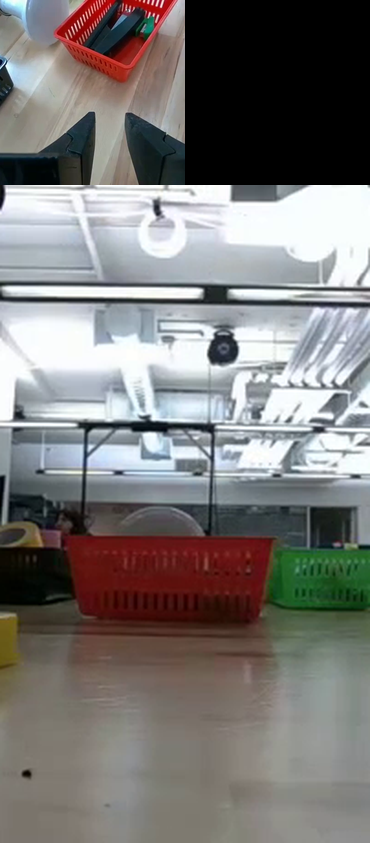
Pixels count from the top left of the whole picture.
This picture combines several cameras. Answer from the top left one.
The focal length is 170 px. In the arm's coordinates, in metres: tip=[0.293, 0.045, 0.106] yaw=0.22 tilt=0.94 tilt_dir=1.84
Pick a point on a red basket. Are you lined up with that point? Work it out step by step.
Red basket: at (99, 56)
Where the gripper would land if lowered vertically: (109, 158)
Offset right in the image ≈ -0.008 m
Offset up in the image ≈ 0.108 m
Image right, in the arm's axes = (cos(yaw), sin(yaw)) = (cos(0.22), sin(0.22)) = (0.976, 0.218)
Image up, in the arm's axes = (-sin(yaw), cos(yaw)) = (-0.218, 0.976)
Move = offset right × image right + offset up × image up = -0.008 × (0.976, 0.218) + 0.108 × (-0.218, 0.976) = (-0.031, 0.104) m
Target = tip + move = (0.293, 0.045) + (-0.031, 0.104) = (0.262, 0.149) m
Distance to move = √((-0.031)² + 0.104²) = 0.109 m
Lined up (within 0.02 m)? 0.109 ≥ 0.02, so no
